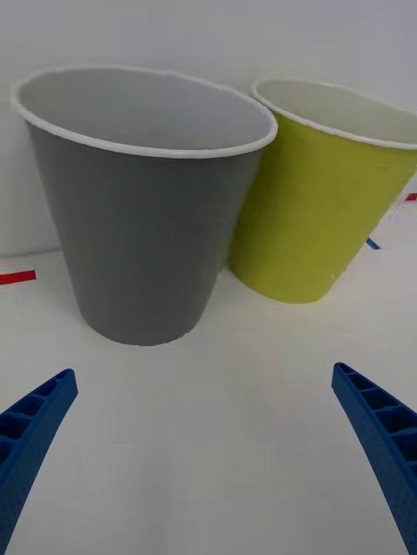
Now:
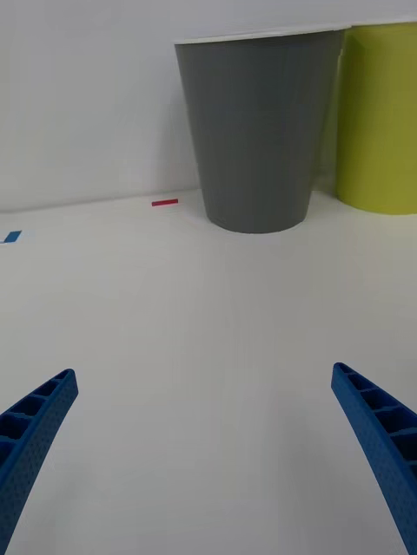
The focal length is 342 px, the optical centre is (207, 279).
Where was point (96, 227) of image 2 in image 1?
out of view
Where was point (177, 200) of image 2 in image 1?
[34, 274]
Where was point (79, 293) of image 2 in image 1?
out of view
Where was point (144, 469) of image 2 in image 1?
out of view
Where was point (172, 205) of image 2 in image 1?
[28, 283]
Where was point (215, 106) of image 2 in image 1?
[94, 217]
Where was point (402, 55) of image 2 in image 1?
[324, 164]
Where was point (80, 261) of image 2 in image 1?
out of view
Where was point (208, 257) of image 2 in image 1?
[90, 401]
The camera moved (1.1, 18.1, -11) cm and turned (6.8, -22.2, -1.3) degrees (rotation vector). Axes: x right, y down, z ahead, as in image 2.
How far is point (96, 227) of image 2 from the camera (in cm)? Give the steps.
In image 1: out of view, so can't triangulate
Depth ~ 52.6 cm
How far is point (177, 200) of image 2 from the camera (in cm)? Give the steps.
In image 1: (34, 274)
Lens distortion: small
With the camera's turn undone = (34, 274) rotated by (-6.8, 22.2, 1.3) degrees = (179, 311)
Shift in y = 311 - 200 = 111 px
Pixels from centre = 311 - 279 = 32 px
Depth = (focal length * move down - pixels from centre * move ahead) / shift = (342 * 18.1 - 32 * (-11)) / 111 = (6190.2 - (-352)) / 111 = 6542.2 / 111 = 58.9 cm
